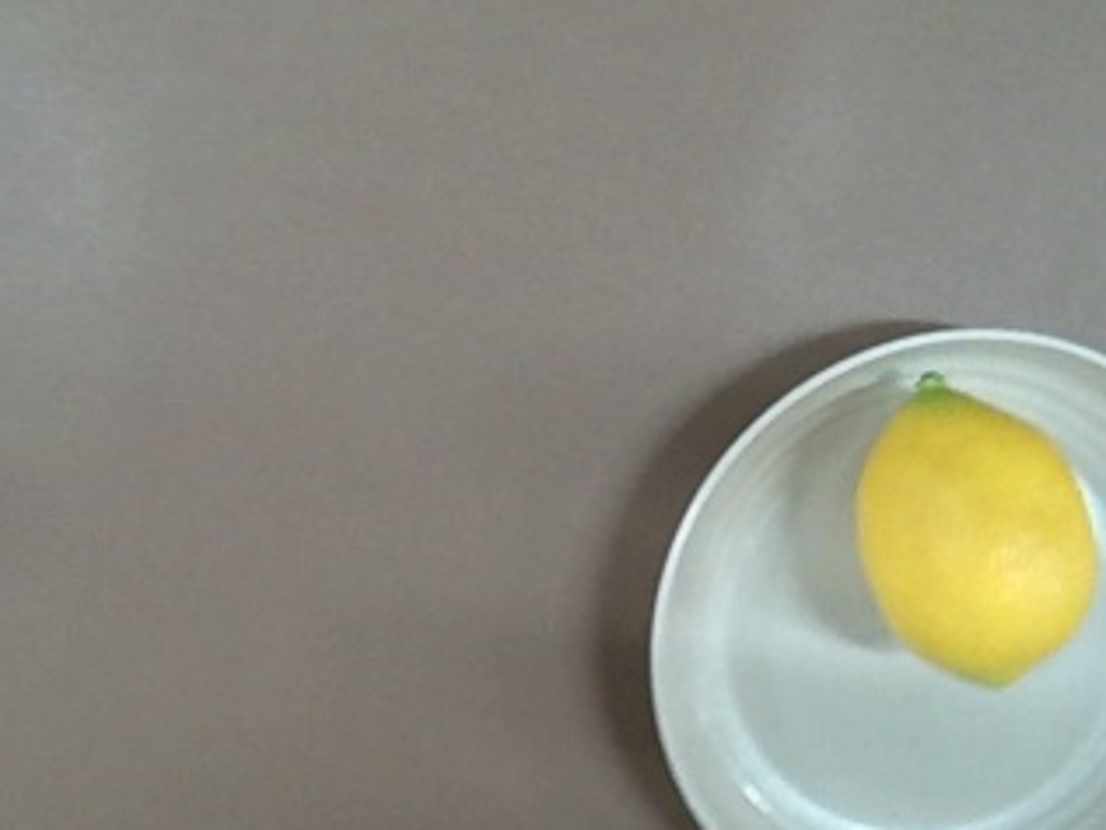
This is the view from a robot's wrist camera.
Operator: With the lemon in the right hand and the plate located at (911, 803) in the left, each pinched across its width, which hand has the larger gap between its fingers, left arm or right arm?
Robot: left arm
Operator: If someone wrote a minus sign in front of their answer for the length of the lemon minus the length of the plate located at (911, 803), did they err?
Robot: no
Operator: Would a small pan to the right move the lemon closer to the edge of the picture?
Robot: no
